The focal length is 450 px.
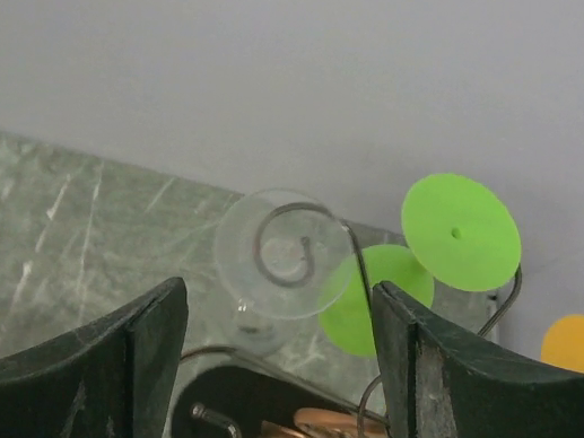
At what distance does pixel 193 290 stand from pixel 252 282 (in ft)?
1.139

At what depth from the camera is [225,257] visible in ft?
0.699

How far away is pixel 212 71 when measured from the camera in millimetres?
428

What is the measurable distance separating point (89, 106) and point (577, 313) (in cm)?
63.2

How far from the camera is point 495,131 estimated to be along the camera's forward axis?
436mm

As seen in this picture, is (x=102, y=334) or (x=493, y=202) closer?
(x=102, y=334)

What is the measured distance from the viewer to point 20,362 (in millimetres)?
80

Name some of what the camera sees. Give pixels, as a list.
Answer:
- clear wine glass [266, 271]
- wine glass rack [364, 269]

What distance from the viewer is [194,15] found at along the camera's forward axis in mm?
374

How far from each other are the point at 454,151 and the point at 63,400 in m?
0.467

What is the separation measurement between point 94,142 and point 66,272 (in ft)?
0.544

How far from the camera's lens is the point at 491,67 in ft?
1.218

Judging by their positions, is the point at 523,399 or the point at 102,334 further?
the point at 102,334

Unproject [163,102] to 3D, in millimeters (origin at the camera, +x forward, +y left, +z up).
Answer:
(475, 136, 124)

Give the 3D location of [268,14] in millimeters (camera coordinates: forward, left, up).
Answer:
(362, 19, 165)

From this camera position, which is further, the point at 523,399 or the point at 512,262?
the point at 512,262

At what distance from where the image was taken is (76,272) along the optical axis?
1.690ft

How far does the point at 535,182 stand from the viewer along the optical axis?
491 mm
